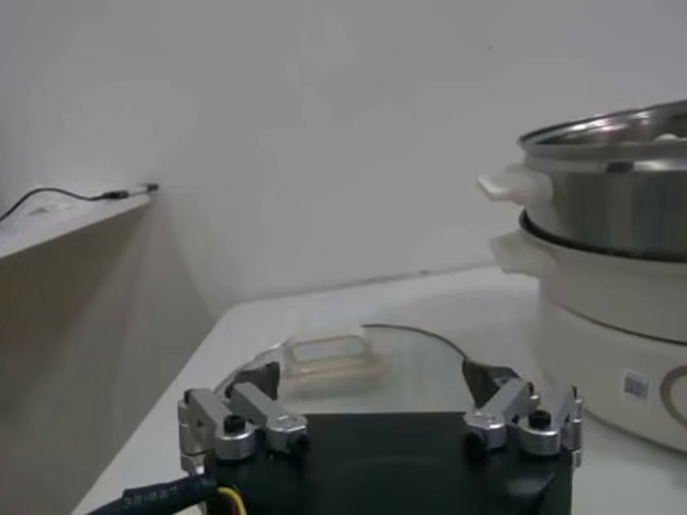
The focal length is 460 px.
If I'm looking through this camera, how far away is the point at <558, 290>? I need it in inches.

From where the picture was taken, the point at <558, 290> is about 14.2 inches away.

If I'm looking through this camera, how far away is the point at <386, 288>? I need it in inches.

From where the picture was taken, the point at <386, 288> is about 28.7 inches away.

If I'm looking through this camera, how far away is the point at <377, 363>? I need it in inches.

From where the picture was taken, the point at <377, 363> is about 18.1 inches away.

